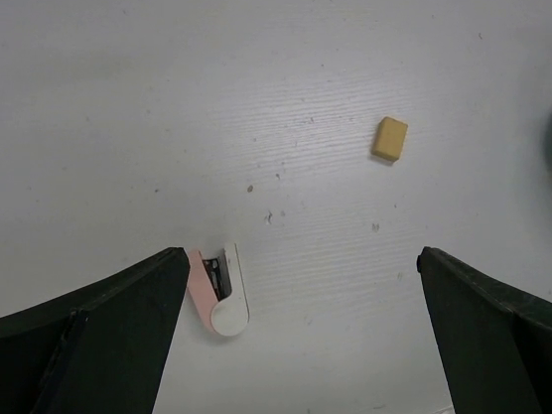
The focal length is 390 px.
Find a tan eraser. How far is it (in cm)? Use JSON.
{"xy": [389, 139], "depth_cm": 32.9}
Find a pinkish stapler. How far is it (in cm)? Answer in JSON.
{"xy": [218, 290], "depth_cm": 27.4}
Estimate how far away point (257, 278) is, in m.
0.302
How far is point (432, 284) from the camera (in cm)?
13.7
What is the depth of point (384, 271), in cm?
32.5
